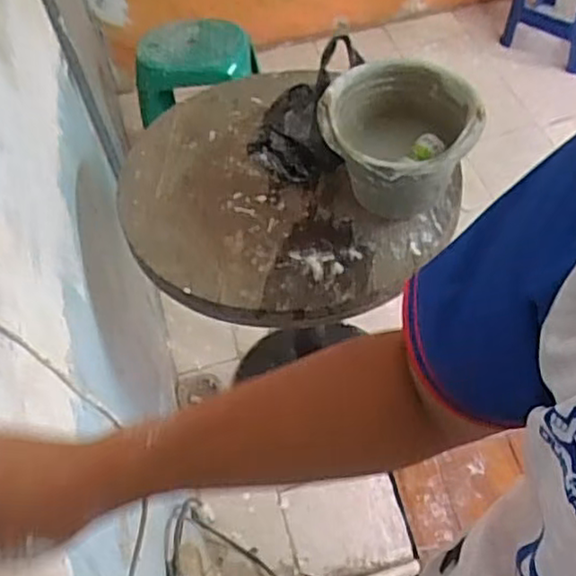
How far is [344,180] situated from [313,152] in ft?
0.332

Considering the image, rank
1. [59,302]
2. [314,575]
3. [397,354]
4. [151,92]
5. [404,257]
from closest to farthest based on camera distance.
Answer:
[397,354] → [59,302] → [404,257] → [314,575] → [151,92]

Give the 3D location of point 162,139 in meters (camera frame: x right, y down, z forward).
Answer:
(-0.226, -0.273, 1.304)

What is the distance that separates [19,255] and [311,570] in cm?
102.4

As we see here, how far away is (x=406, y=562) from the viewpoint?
149.9cm

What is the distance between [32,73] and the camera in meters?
1.311

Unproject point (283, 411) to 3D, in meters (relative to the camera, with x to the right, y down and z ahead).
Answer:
(-0.002, 0.080, 0.438)

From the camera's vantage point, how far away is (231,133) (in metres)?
1.287

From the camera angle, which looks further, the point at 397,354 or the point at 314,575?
the point at 314,575

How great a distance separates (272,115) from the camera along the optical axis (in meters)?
1.233

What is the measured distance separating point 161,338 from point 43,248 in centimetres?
93.6

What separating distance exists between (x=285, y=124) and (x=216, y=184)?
6.27 inches

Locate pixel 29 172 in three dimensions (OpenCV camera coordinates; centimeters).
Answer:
(-36.0, -16.1, 101.1)

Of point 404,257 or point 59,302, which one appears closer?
point 59,302

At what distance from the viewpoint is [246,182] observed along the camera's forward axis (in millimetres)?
1204

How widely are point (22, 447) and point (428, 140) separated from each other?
851mm

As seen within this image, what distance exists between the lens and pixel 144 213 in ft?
3.843

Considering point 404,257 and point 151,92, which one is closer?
point 404,257

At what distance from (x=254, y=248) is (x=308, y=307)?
141mm

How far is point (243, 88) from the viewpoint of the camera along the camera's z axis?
4.479ft

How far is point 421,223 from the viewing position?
3.596ft

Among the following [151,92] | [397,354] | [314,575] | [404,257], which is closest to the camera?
[397,354]

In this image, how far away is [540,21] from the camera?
260.4cm
